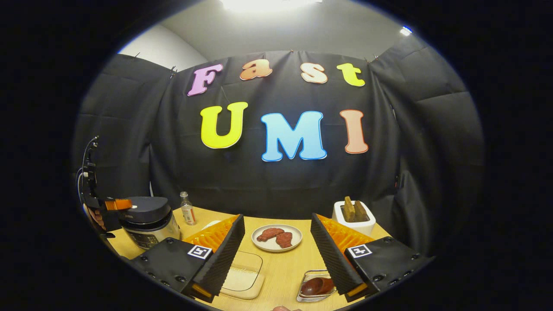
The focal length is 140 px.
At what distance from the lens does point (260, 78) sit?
773 millimetres

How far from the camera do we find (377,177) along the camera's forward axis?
0.702 metres

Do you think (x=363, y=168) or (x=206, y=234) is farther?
(x=363, y=168)

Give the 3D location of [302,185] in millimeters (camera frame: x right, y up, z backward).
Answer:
(132, -171, -746)

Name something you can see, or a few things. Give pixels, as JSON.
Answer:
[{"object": "wooden spoon", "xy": [317, 286]}]

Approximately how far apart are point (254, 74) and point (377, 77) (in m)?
0.931

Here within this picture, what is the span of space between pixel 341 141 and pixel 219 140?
71.4cm

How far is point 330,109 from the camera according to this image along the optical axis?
755mm

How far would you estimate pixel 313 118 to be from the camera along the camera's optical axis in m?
0.755

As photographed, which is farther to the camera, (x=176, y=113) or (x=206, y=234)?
(x=176, y=113)

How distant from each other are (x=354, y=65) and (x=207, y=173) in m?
1.432

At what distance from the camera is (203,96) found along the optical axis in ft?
2.534

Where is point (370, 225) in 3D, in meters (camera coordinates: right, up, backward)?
(0.267, -0.219, -0.292)

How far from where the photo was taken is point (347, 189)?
733mm

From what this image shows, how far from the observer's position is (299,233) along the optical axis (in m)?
0.490

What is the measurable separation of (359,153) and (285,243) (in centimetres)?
67.9

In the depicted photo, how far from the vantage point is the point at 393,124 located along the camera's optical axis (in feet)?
2.085

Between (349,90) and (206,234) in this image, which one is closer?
(206,234)
